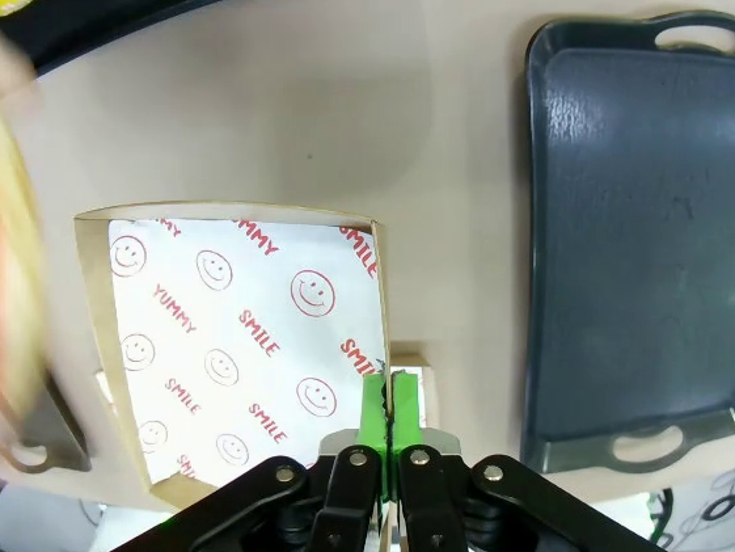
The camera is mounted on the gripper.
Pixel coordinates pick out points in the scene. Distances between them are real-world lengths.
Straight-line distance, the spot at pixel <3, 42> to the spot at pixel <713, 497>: 278 centimeters.
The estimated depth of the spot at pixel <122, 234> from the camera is 17 centimeters.
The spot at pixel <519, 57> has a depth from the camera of 28 centimeters.
